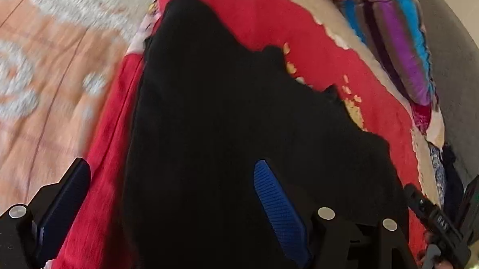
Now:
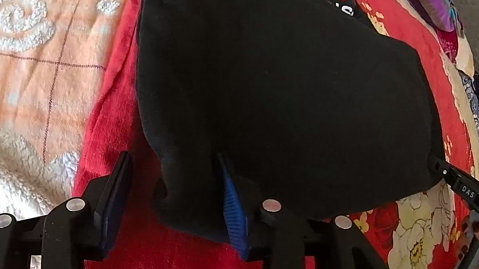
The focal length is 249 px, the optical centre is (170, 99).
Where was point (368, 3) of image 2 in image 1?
[349, 86]
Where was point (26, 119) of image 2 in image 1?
[4, 193]
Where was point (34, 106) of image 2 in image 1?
[13, 182]
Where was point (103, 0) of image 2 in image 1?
[90, 75]
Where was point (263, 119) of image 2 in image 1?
[226, 236]
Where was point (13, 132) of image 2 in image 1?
out of view
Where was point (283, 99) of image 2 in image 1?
[248, 217]
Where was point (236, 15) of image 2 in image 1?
[220, 131]
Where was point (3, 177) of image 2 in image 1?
out of view
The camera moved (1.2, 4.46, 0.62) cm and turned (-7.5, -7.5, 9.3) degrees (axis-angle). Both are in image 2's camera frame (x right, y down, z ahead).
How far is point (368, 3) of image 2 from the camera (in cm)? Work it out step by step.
In image 1: (349, 86)
Lens distortion: too large to triangulate
Depth by eye ≈ 31.6 cm
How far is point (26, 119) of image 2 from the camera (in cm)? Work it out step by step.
In image 1: (4, 193)
Lens distortion: too large to triangulate
Depth by eye ≈ 13.4 cm
